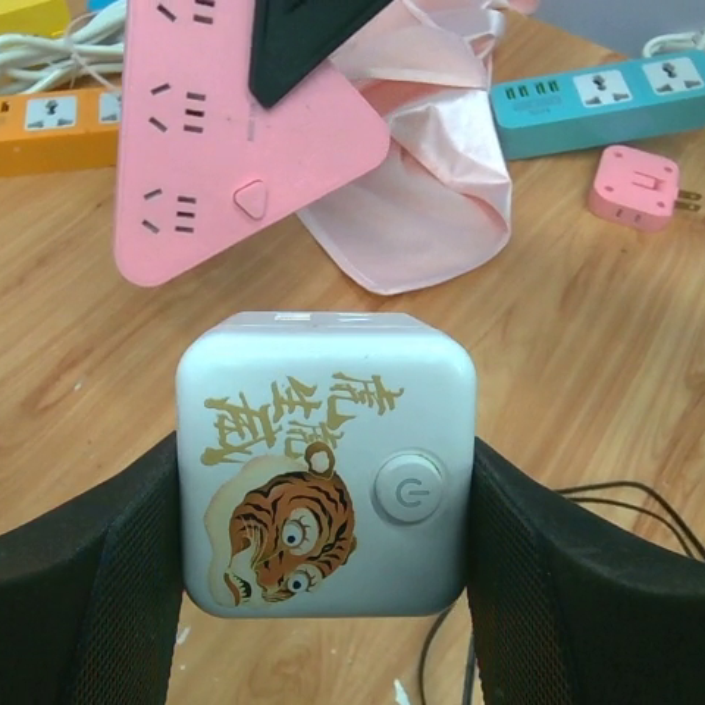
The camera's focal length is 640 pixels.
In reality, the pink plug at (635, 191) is 7.4cm wide.
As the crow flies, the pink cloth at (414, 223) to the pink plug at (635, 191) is 15.7cm.
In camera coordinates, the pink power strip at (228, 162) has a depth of 27.1cm.
